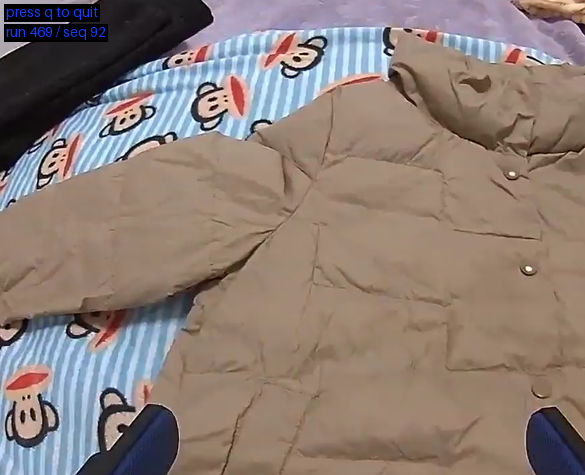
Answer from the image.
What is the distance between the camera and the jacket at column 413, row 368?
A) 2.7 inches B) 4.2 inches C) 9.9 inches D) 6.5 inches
C
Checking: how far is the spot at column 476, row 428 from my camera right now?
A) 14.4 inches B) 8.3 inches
B
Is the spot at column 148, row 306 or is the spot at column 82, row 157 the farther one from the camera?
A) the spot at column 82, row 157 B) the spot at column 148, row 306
A
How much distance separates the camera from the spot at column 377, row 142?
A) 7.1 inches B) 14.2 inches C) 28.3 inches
B
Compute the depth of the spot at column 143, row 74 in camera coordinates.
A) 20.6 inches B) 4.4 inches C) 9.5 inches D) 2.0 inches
A
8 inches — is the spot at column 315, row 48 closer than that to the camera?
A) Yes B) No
B
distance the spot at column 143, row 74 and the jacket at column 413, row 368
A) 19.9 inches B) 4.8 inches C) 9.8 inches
A
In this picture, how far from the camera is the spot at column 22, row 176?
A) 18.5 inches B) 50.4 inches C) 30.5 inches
A
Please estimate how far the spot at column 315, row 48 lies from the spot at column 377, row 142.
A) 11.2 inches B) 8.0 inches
B
